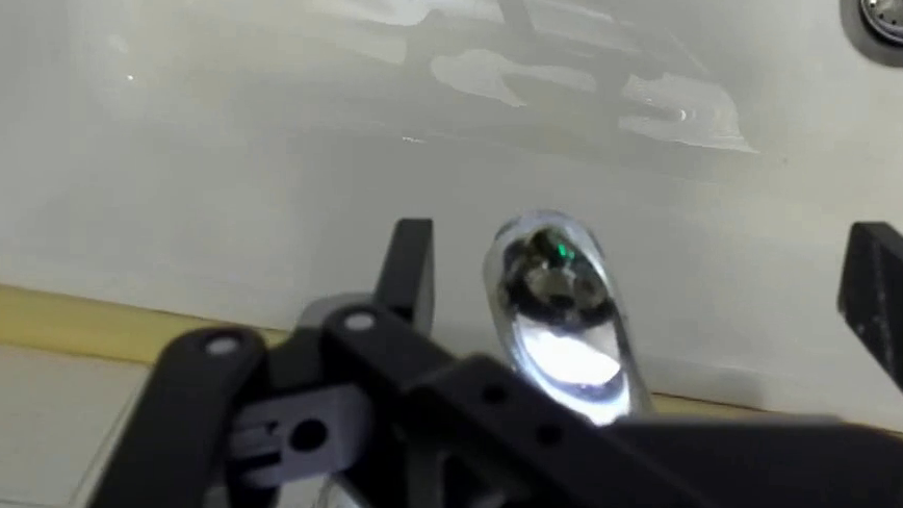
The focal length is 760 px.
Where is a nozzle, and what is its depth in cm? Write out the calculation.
Pixel: (564, 319)
Edges: (500, 339), (618, 302)
Span in the image = sqrt((618 - 500)^2 + (339 - 302)^2) = 124 px
Actual span: about 2.7 cm
Distance from the camera = focal length * actual span / span in the image = 760 * 2.7 / 124 = 16.5 cm
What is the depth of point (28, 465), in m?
0.333
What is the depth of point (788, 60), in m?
0.537
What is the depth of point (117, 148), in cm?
48.6
